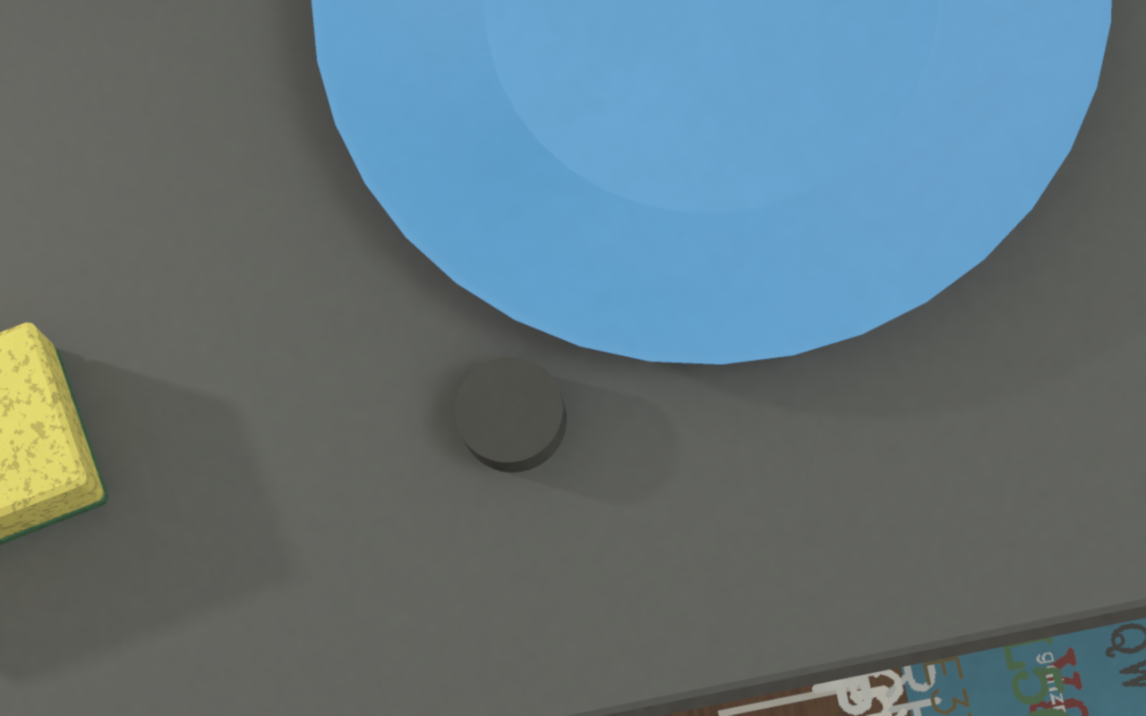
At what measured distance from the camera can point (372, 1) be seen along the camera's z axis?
1.024 m

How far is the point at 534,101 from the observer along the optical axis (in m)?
1.023

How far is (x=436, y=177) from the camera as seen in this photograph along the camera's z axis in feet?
3.306

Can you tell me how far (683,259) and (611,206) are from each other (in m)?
0.031

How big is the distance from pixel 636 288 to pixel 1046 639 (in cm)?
70.6

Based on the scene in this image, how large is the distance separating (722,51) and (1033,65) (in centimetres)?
10.1

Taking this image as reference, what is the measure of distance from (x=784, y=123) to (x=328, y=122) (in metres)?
0.151

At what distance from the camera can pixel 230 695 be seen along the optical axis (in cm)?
98.7

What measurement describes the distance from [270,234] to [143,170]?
49mm

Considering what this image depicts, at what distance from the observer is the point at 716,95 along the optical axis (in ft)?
3.342

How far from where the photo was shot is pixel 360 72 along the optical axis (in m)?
1.016

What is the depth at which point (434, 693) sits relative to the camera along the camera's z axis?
3.222 feet

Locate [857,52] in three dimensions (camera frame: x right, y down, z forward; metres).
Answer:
(0.093, -0.100, 1.018)

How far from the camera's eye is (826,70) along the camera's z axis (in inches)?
40.06

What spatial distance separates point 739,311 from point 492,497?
0.324 feet

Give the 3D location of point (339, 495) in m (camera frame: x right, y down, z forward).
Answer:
(-0.075, 0.044, 1.000)

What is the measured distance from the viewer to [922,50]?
1.016 m

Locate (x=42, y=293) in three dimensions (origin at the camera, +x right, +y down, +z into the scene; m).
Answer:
(-0.175, -0.021, 1.026)
